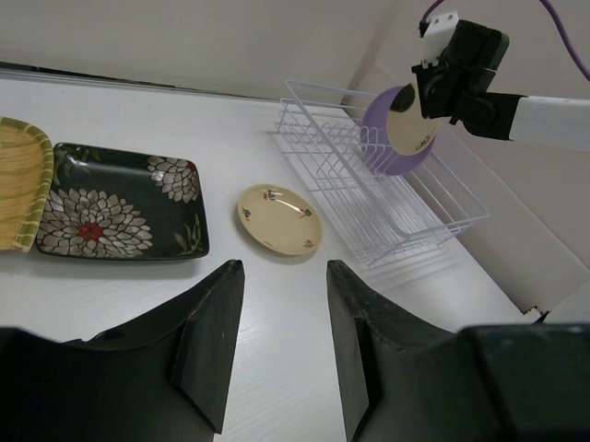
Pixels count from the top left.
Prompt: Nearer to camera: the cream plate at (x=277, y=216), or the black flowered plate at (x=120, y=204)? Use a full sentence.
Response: The cream plate at (x=277, y=216) and the black flowered plate at (x=120, y=204) differ in depth, and the closer of them is the black flowered plate.

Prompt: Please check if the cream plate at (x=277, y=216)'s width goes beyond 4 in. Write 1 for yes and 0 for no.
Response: 1

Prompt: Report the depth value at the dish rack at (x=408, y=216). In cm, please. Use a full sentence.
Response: From the lens, the dish rack at (x=408, y=216) is about 80.5 cm away.

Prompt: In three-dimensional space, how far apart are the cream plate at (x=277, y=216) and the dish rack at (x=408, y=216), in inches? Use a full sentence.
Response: The dish rack at (x=408, y=216) lies at a distance from the cream plate at (x=277, y=216) of about 13.6 in.

